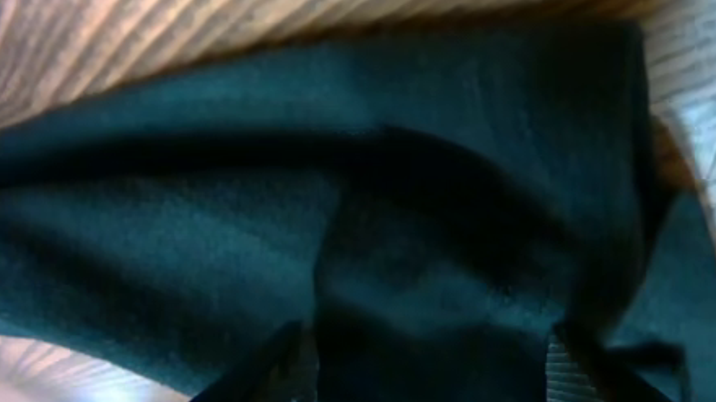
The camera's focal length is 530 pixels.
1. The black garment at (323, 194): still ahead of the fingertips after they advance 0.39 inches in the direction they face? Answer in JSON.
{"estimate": true}
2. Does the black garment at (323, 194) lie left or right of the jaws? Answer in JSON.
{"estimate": "left"}
